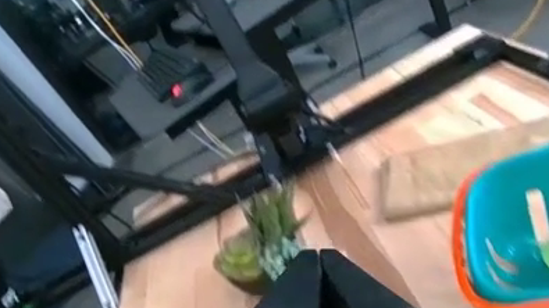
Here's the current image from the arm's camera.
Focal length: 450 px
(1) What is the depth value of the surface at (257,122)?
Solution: 0.70 m
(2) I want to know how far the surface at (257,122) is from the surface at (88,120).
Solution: 3.26 m
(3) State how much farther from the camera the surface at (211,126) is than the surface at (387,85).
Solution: 2.05 m
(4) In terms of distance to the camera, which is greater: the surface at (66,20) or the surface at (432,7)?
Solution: the surface at (66,20)
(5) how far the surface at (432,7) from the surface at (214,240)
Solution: 2.45 m
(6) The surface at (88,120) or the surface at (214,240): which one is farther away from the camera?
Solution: the surface at (88,120)
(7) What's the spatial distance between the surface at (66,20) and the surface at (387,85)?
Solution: 3.39 m
